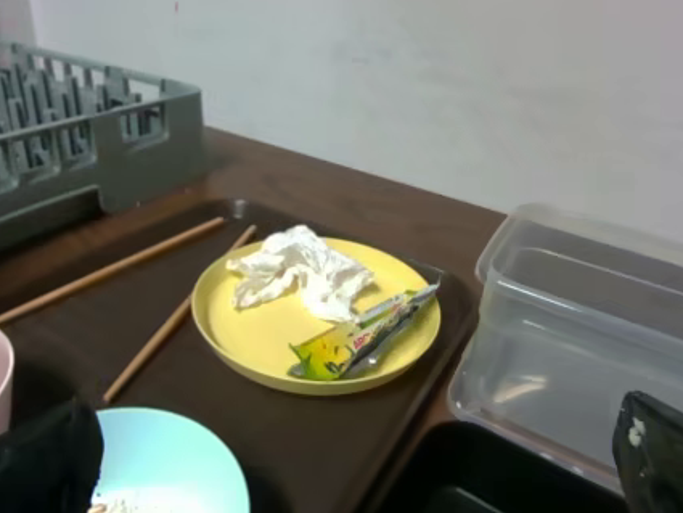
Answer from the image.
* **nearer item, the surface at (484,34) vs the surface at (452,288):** the surface at (452,288)
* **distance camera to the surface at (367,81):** 0.641 m
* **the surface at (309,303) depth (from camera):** 0.415 m
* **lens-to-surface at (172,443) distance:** 0.253 m
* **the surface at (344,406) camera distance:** 0.329 m
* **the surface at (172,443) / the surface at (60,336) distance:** 0.160 m
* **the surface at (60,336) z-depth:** 0.361 m
